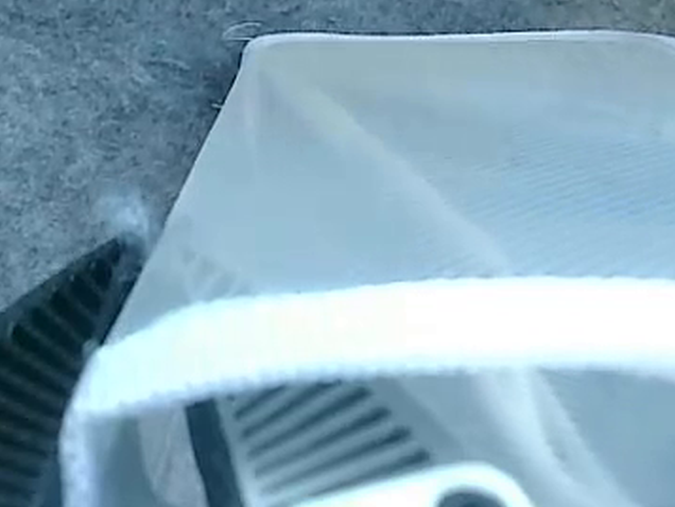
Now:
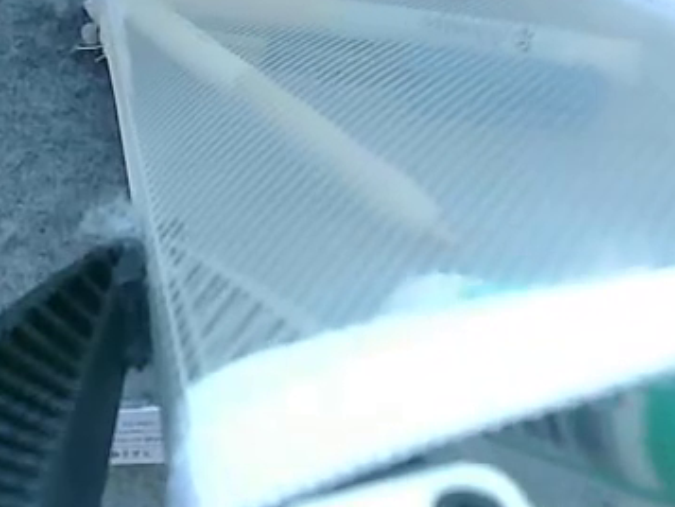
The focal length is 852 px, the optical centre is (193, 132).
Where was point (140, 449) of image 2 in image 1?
hidden
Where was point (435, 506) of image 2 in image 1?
on the gripper
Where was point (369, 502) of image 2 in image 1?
on the gripper
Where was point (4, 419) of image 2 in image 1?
on the gripper
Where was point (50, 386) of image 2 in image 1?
on the gripper
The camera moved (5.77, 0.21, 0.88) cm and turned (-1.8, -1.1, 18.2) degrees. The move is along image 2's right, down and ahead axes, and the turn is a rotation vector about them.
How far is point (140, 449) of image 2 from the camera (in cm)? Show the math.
Match in image 1: hidden, so can't triangulate
Estimated depth ≈ 25.0 cm
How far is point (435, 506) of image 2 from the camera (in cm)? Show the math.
Match in image 1: it moves with the camera, so can't triangulate
Estimated depth ≈ 7.5 cm
